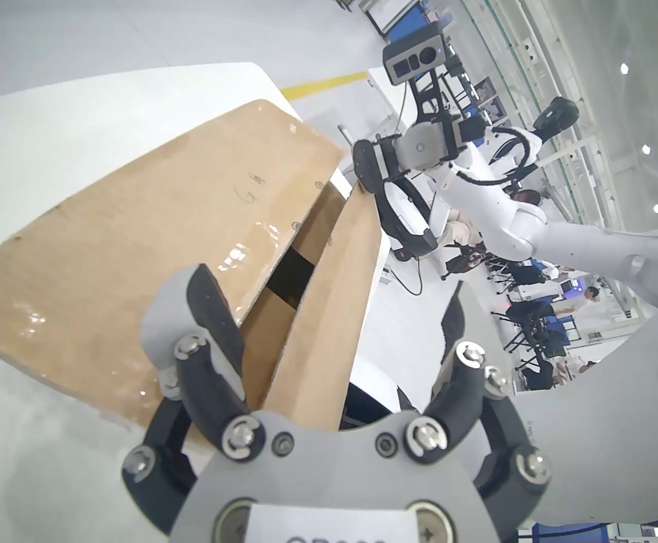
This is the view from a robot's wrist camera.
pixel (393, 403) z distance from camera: 952 millimeters.
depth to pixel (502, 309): 4184 millimeters.
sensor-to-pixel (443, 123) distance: 254 millimeters.
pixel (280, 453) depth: 59 millimeters.
